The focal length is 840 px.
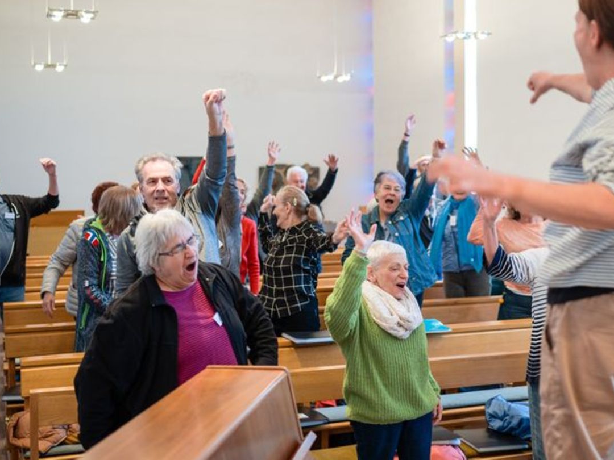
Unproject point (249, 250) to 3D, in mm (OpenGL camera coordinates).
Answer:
(-411, -148, -6027)

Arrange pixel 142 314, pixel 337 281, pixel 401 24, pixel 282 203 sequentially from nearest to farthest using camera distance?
pixel 142 314 < pixel 337 281 < pixel 282 203 < pixel 401 24

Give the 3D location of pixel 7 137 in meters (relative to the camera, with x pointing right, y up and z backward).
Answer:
(-4.68, 1.44, -13.34)

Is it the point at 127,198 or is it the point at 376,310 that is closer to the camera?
the point at 376,310

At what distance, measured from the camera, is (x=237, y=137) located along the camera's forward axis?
47.4 feet

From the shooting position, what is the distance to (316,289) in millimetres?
6486

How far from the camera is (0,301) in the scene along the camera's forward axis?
21.0ft

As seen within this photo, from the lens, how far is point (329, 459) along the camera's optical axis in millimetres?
3884

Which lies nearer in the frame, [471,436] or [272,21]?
[471,436]

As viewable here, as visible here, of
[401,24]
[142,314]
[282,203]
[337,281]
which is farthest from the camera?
[401,24]

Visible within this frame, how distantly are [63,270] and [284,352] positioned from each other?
157 cm

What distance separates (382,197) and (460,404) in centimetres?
158

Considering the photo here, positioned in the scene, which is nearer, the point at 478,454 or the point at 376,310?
the point at 376,310

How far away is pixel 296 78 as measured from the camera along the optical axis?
48.5ft

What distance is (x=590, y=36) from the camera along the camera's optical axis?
1.54 m

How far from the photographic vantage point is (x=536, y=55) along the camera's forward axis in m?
9.98

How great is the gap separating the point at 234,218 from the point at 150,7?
1066 centimetres

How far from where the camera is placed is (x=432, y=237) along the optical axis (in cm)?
599

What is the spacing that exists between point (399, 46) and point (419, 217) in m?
8.88

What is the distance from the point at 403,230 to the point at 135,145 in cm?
924

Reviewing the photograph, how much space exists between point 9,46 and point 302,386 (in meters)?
11.1

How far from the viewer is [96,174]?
13814 millimetres

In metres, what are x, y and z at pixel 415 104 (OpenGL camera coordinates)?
(1.72, 2.00, -13.32)
